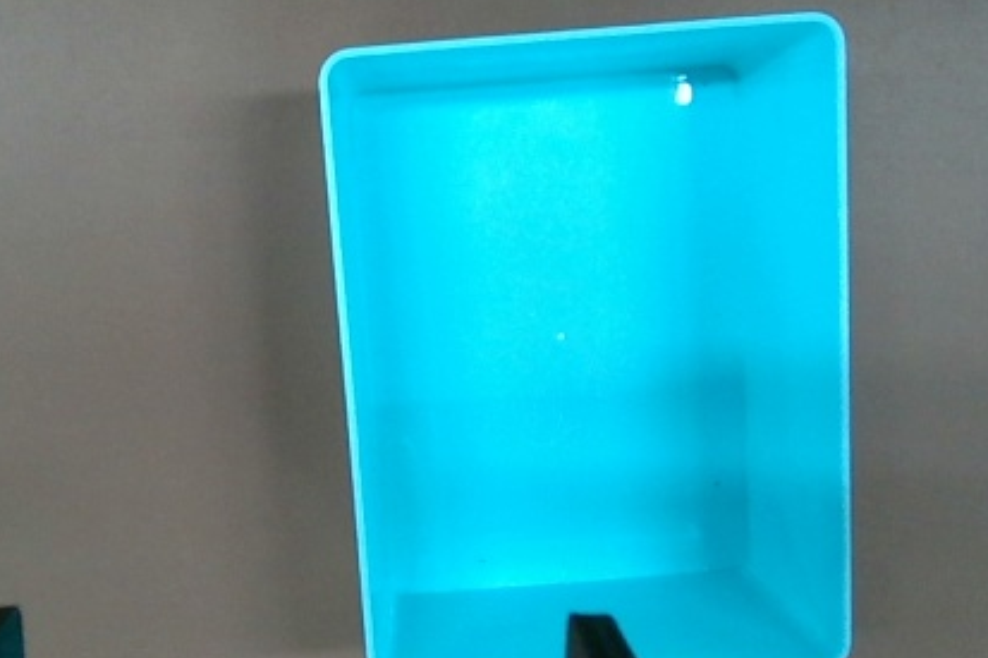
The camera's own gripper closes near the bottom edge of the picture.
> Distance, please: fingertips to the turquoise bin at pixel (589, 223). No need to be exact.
0.40 meters
